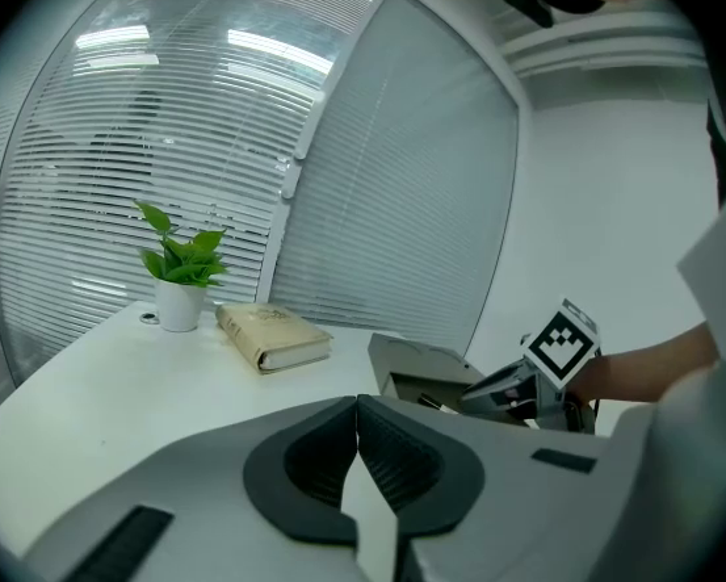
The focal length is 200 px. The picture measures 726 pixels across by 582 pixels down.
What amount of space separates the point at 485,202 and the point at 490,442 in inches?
42.54

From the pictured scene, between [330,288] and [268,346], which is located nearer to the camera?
[268,346]

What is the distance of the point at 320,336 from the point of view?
14.02 inches

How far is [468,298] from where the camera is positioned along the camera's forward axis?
3.052 feet

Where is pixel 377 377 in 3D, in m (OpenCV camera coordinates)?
(0.027, 0.159, 0.342)

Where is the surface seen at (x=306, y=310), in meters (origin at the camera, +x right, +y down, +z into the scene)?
(-0.162, 0.056, 0.551)

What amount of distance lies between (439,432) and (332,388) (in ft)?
0.829

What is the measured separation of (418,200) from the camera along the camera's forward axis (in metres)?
0.655

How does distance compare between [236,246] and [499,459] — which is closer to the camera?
[499,459]

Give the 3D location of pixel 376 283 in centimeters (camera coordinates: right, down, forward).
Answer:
(4.3, -2.6, 64.6)

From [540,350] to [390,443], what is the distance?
0.647ft

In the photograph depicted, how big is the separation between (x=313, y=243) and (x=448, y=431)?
1.711 ft

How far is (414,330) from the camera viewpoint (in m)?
0.786

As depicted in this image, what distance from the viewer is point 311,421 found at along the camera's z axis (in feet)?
0.240

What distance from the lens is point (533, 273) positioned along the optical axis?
2.838ft

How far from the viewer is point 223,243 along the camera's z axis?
1.332 feet

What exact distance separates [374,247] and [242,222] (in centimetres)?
37.9

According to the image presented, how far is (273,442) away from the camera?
55 millimetres

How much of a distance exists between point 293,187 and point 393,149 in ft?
1.169

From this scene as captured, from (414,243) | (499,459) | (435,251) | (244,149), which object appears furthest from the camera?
(435,251)

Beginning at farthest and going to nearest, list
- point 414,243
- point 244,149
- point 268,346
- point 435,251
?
point 435,251 → point 414,243 → point 244,149 → point 268,346

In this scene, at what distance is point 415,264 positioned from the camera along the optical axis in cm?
71.0

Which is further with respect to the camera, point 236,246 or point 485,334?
point 485,334
